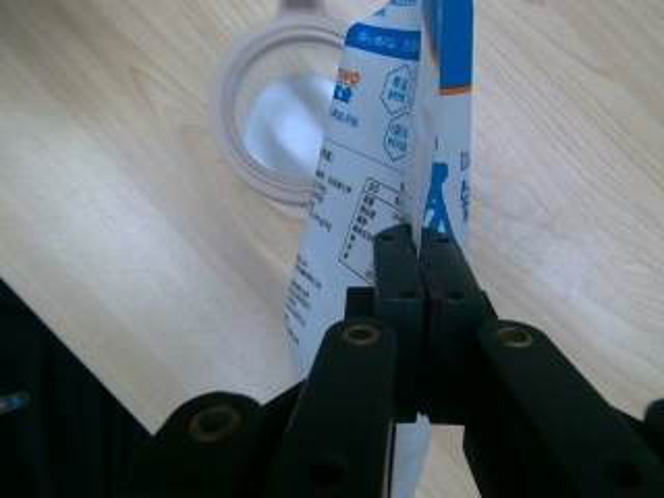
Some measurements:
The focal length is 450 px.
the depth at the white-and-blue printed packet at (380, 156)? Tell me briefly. About 138 mm from the camera.
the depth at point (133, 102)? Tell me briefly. About 284 mm from the camera.
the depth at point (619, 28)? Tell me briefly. About 277 mm from the camera.
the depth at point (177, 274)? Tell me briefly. About 280 mm from the camera.
